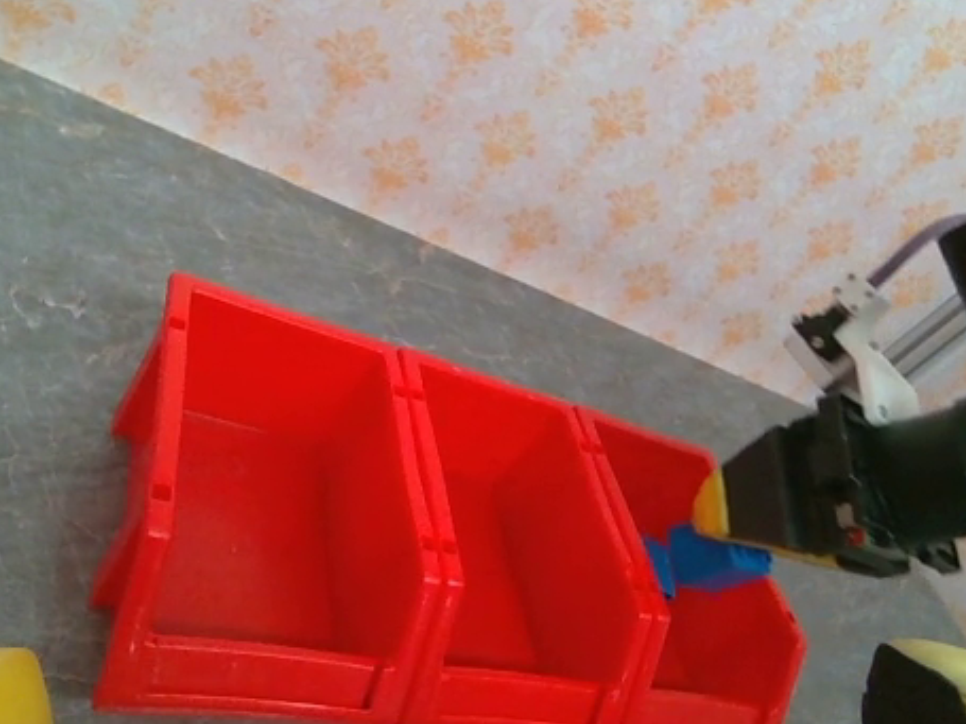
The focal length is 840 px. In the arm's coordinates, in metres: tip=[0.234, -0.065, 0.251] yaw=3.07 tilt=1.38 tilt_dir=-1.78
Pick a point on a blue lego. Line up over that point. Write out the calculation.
Blue lego: pixel (693, 561)
Going straight down, the gripper lands: below the image
Error right in the image: about 0.294 m
Error up in the image: about 0.267 m
Image right, in the arm's axes = (cos(yaw), sin(yaw)) = (cos(3.07), sin(3.07)) = (-0.997, 0.072)
Image up, in the arm's axes = (-sin(yaw), cos(yaw)) = (-0.072, -0.997)
Move = error right * image right + error up * image up = 0.294 * (-0.997, 0.072) + 0.267 * (-0.072, -0.997) = (-0.312, -0.245) m
Target = tip + move = (0.234, -0.065) + (-0.312, -0.245) = (-0.078, -0.310) m
Distance to move = sqrt((-0.312)^2 + (-0.245)^2) = 0.397 m
Lined up before moving (within 0.02 m)? 0.397 >= 0.02, so no
